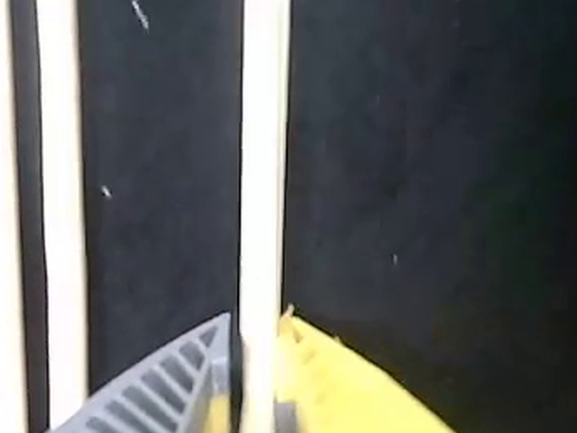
* **distance camera to the black table near 566,79:** 12.7 centimeters
* **distance camera to the spot at 201,283:** 12.6 centimeters
* **the spot at 500,216 distance to camera:** 12.8 centimeters
* **farther object (the spot at 537,398 | the spot at 148,398):** the spot at 537,398
* **foreground pick, the spot at 532,341 vs the spot at 323,408:** the spot at 323,408
* **the spot at 408,132 depth value:** 12.6 centimeters
* **the black table near 566,79–the spot at 323,408 distance:** 6.7 centimeters
